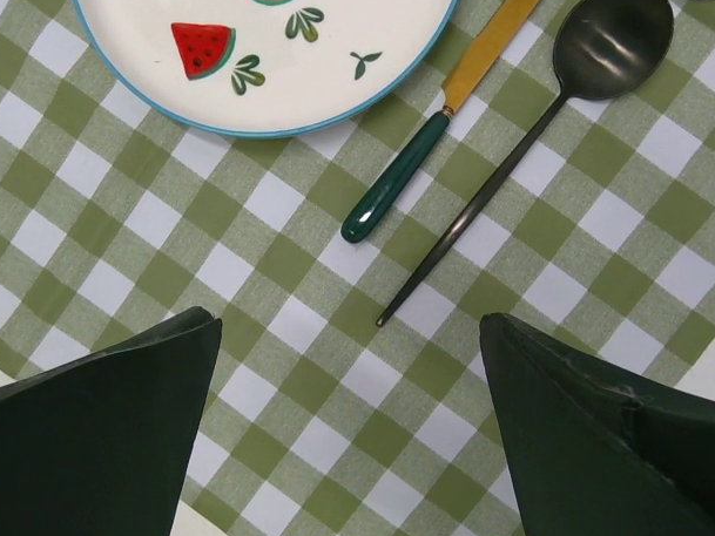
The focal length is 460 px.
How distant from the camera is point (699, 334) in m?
0.24

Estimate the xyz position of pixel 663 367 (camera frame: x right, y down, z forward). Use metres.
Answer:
(0.162, 0.053, 0.243)

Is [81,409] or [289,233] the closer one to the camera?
[81,409]

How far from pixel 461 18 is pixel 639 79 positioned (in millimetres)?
92

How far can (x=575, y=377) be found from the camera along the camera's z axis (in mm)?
89

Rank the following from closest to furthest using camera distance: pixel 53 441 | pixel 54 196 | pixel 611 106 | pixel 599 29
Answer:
pixel 53 441
pixel 599 29
pixel 611 106
pixel 54 196

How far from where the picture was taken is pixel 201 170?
252 mm

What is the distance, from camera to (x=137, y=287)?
10.15 inches

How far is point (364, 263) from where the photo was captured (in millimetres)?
249

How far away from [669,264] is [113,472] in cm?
26.2

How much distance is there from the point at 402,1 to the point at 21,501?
0.810 ft

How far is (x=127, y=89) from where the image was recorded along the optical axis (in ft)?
0.83

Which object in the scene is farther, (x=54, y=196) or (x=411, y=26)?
(x=54, y=196)

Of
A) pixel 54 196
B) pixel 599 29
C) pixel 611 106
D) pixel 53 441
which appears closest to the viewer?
pixel 53 441

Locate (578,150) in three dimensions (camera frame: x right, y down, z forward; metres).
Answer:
(0.115, -0.061, 0.239)

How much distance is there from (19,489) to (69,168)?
0.795 ft

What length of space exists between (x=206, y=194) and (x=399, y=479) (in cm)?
19.0

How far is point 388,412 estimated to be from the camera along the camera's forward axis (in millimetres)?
253

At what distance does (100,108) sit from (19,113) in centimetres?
4.8

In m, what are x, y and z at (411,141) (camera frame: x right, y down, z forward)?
(0.028, -0.065, 0.236)

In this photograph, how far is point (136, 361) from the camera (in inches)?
3.79

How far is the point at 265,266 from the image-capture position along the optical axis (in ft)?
0.83

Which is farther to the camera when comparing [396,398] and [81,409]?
[396,398]
